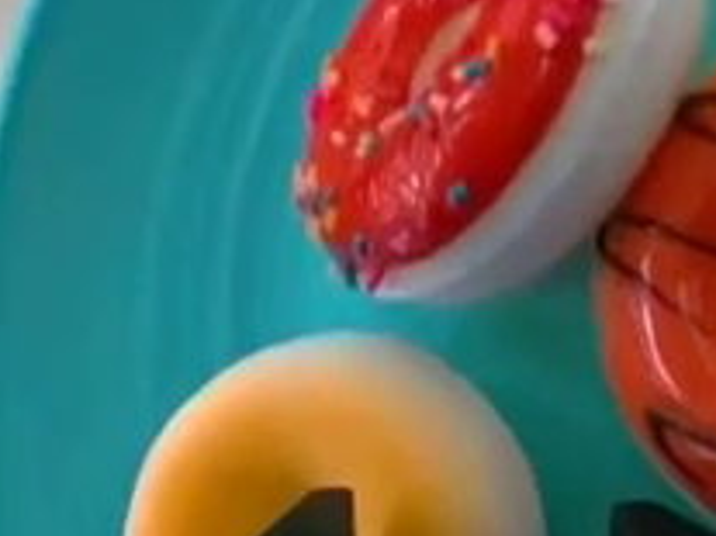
(1) depth of the point at column 281, row 409
Solution: The point at column 281, row 409 sits about 0.115 m away.
(2) Range to the point at column 264, row 385?
Solution: Roughly 0.117 m.
(3) Which would the camera see as farther away: the point at column 361, row 274 or the point at column 102, row 91?
Solution: The point at column 102, row 91 is further.
(4) What's the camera depth reading for the point at column 434, row 489?
Solution: The depth is 0.108 m.
(5) If you measured straight from the point at column 264, row 385 to the point at column 714, row 53 with a ruler, what would you get?
Solution: Just about 0.061 m.
(6) Is the point at column 354, row 468 in excess of 0.046 m from the lens? Reply YES or NO.
Solution: YES
(7) Measure how far the point at column 354, row 468 and the point at column 102, row 91 are from each other.
Solution: About 0.070 m apart.
